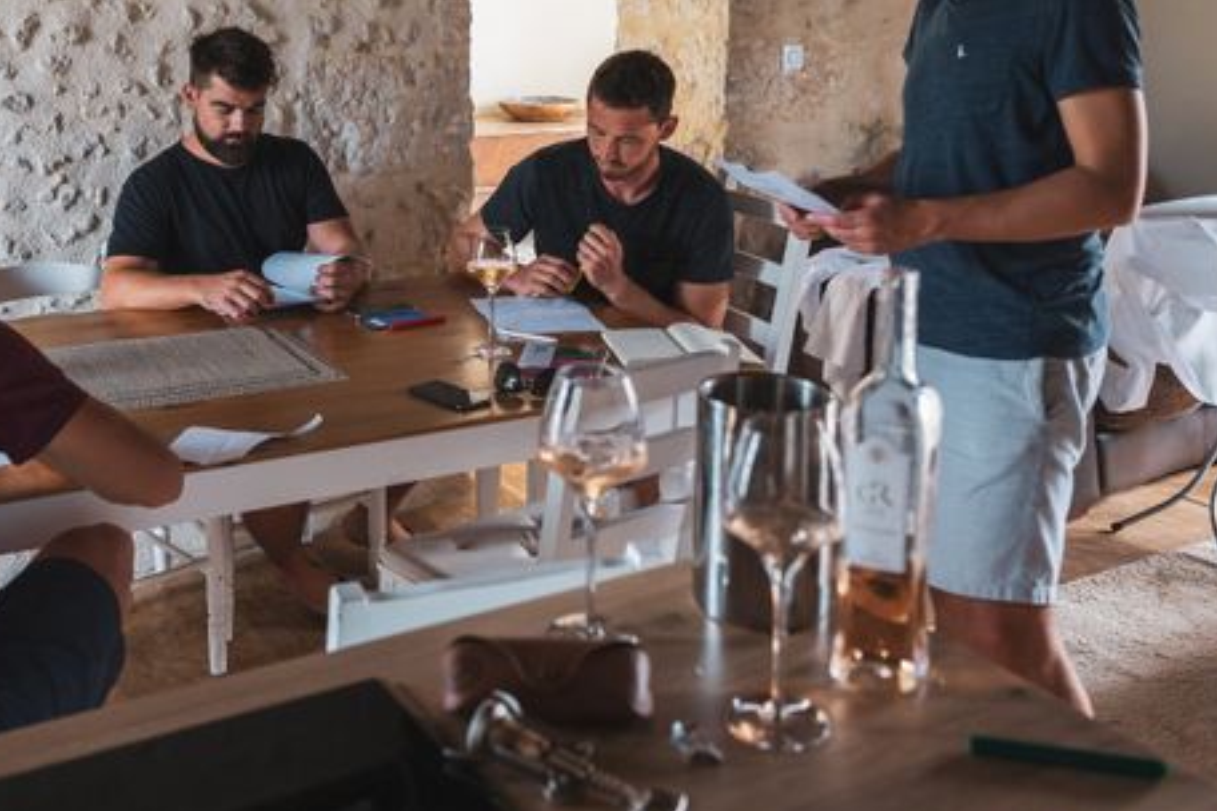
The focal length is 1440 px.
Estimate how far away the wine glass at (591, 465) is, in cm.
116.5
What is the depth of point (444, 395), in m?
2.211
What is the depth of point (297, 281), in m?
2.762
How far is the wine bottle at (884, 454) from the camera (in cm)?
110.4
